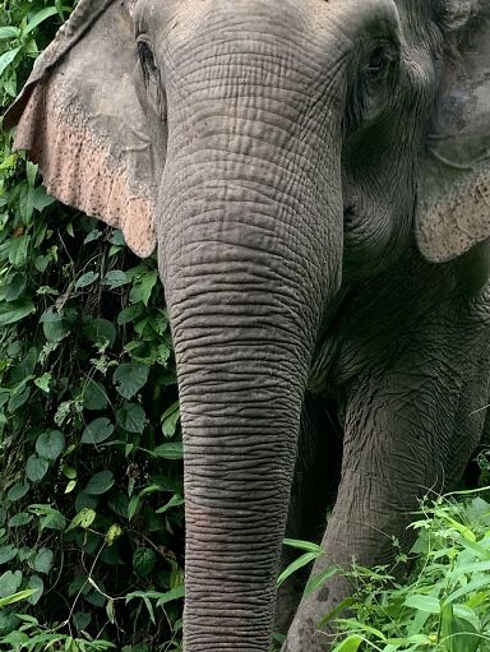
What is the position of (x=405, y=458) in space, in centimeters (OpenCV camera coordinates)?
(45, 37, 366)

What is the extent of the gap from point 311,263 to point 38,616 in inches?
83.2

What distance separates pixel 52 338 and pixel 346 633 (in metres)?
1.74

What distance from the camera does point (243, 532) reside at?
8.40 feet

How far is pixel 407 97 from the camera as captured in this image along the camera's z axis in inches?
130

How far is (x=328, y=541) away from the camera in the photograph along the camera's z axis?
369cm

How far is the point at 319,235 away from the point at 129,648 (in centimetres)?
191

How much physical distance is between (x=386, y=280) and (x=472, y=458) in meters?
1.51

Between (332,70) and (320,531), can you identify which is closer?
(332,70)

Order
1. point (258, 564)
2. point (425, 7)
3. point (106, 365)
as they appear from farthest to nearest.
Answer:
point (106, 365)
point (425, 7)
point (258, 564)

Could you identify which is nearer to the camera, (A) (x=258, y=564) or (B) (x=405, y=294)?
(A) (x=258, y=564)

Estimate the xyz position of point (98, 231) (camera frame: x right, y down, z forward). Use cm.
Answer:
(-48, -31, 431)

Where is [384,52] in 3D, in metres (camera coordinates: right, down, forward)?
(0.34, -0.66, 3.10)

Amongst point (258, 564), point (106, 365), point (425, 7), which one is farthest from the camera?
point (106, 365)

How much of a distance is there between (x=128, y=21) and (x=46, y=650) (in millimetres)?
1916

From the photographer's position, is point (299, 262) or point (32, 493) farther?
point (32, 493)

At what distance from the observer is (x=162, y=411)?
14.2 feet

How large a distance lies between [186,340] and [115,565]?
1.90 metres

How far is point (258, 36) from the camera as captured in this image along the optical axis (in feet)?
9.05

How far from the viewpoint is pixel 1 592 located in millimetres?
4214

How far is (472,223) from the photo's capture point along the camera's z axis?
3.46 m

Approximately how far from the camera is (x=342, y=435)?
13.9ft

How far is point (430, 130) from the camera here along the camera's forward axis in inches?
138
